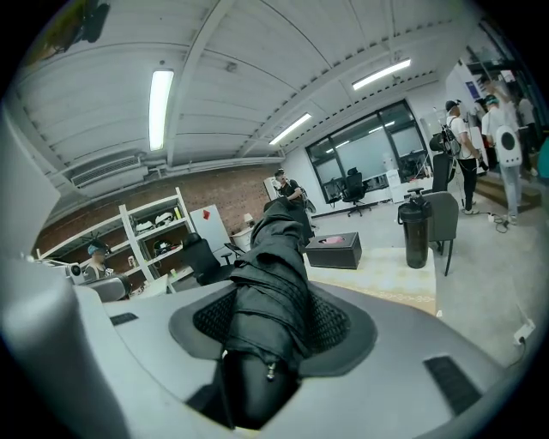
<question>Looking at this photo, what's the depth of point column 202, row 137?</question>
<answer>Approx. 2.24 m</answer>
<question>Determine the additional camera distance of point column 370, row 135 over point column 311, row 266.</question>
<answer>Approx. 2.30 m</answer>
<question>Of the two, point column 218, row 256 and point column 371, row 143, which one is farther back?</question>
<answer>Point column 371, row 143</answer>
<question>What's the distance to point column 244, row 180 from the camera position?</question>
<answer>Approx. 3.82 m</answer>
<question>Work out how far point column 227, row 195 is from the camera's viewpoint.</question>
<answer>Approx. 3.39 m</answer>
